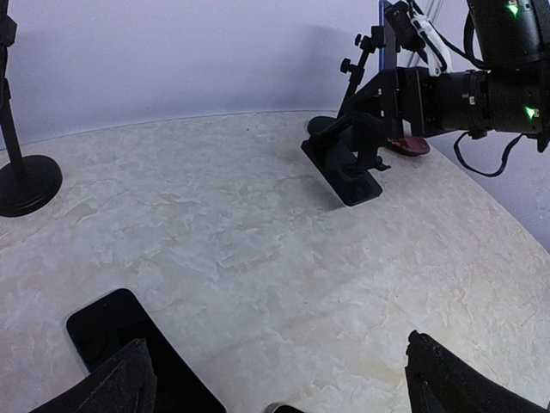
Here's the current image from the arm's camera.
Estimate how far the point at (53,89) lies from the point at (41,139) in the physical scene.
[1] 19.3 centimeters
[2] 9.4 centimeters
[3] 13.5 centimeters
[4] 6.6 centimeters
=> [2] 9.4 centimeters
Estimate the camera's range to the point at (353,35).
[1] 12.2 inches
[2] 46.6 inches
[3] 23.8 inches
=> [3] 23.8 inches
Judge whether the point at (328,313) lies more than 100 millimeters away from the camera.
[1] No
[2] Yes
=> [2] Yes
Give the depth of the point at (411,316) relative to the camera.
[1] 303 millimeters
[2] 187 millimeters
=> [1] 303 millimeters
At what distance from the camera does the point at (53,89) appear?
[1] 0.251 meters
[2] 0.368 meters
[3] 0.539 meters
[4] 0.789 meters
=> [2] 0.368 meters
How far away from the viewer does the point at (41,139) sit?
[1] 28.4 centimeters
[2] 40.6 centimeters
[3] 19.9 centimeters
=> [2] 40.6 centimeters
